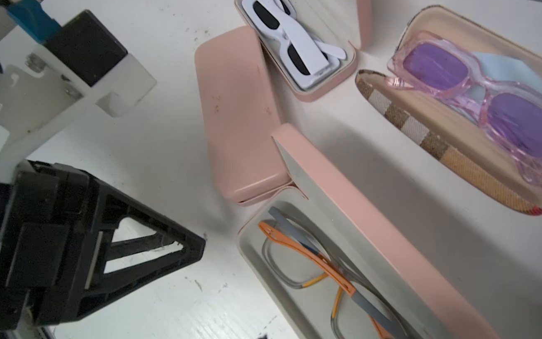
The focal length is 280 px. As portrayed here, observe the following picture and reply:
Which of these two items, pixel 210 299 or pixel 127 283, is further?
pixel 210 299

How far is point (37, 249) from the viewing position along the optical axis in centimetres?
15.1

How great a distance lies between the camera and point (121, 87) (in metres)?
0.171

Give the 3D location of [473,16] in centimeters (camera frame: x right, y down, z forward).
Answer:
(19.8, -14.0, 25.6)

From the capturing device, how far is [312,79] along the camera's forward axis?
0.275m

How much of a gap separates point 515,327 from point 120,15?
1.770ft

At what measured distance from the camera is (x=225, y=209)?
260 mm

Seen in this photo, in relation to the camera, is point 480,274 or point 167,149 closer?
point 480,274

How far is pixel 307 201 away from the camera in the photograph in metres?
0.237

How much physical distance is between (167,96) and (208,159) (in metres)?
0.097

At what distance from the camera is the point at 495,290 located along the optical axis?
0.166 metres

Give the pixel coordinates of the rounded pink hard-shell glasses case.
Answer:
(383,245)

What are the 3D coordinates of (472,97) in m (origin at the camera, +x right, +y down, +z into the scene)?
(0.151, -0.050, 0.192)

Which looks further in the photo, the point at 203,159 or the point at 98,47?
the point at 203,159

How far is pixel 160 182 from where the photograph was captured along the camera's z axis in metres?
0.296

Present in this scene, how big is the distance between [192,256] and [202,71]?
0.171m

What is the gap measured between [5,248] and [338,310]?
18.9cm

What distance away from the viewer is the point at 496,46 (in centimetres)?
19.4
